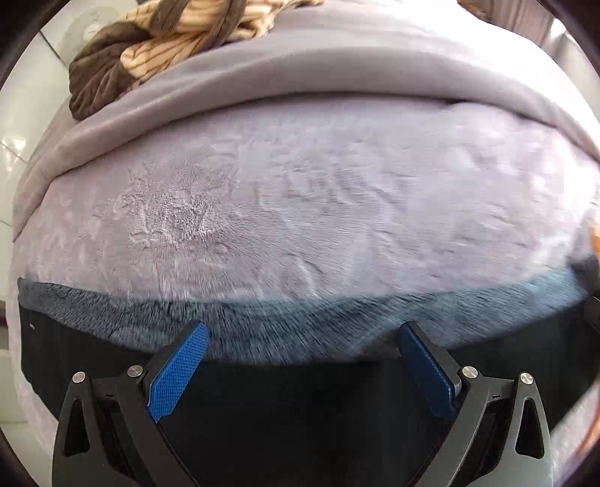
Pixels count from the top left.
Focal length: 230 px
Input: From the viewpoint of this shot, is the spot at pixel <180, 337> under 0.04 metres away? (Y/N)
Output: N
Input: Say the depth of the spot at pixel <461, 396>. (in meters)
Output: 0.054 metres
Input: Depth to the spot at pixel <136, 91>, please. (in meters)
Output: 0.197 metres
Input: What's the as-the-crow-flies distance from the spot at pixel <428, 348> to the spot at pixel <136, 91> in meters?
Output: 0.411 metres
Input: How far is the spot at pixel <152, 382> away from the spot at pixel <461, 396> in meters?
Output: 0.110 metres
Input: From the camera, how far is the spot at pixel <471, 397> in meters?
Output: 0.049 metres
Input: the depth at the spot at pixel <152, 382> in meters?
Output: 0.061 metres
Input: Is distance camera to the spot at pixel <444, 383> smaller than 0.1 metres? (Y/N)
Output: Y
